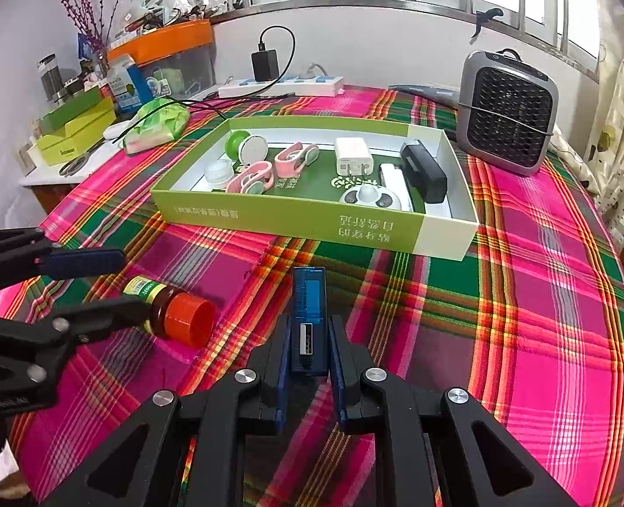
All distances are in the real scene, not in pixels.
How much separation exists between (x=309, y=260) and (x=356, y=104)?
1.092 feet

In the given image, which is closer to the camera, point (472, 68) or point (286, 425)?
point (286, 425)

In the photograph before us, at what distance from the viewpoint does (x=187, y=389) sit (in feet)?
0.391

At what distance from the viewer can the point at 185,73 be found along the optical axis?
51.1 cm

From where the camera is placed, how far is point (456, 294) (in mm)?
148

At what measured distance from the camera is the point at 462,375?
115 millimetres

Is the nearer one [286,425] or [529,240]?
[286,425]

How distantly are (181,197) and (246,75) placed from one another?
63.9 centimetres

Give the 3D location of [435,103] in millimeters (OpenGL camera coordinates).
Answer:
(231, 280, -406)

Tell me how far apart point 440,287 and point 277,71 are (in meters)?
0.518

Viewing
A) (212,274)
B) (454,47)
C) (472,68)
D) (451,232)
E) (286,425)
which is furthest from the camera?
(454,47)

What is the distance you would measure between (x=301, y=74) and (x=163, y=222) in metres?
0.408

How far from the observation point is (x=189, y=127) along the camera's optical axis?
0.373 meters

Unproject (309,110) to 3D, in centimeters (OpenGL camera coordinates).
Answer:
(-0.2, 21.4, -36.2)

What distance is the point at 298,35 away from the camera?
0.505 metres

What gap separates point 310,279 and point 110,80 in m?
0.773

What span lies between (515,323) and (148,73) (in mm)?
817

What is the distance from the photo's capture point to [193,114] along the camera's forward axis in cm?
42.1

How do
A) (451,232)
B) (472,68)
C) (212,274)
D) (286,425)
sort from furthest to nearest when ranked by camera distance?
(472,68)
(212,274)
(451,232)
(286,425)

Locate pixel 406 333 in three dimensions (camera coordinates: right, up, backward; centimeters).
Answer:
(5.2, -4.3, -13.6)

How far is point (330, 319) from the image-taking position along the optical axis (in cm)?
11.2

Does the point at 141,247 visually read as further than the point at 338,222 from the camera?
Yes

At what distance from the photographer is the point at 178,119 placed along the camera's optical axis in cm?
35.2
